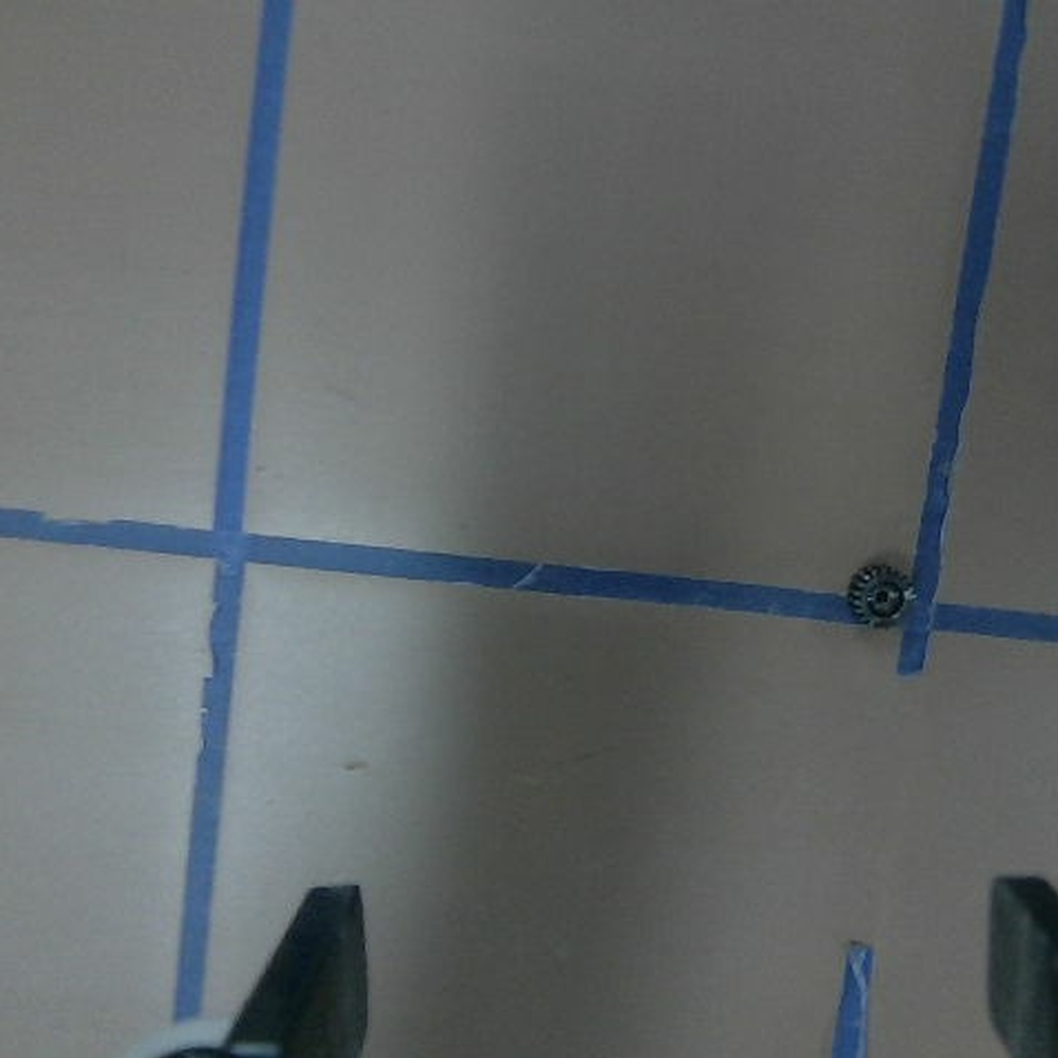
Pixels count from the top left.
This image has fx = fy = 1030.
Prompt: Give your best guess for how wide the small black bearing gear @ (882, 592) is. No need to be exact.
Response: 1 inch.

